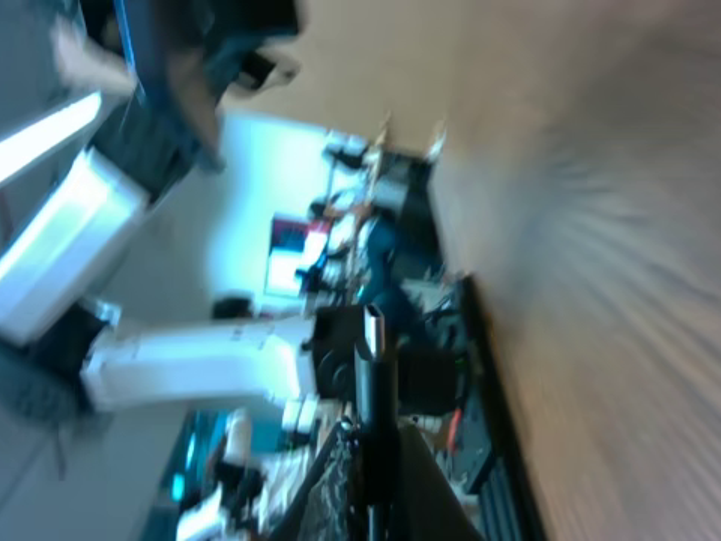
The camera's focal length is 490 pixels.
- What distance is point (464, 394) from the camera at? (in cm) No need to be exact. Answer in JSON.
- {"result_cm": 45}
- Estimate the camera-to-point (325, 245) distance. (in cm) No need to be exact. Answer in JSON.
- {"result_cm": 335}
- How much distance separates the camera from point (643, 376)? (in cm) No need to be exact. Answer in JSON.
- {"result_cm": 25}
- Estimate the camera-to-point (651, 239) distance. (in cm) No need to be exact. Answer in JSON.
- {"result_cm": 26}
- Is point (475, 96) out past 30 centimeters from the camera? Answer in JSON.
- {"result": true}
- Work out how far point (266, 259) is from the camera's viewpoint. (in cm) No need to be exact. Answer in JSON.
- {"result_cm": 366}
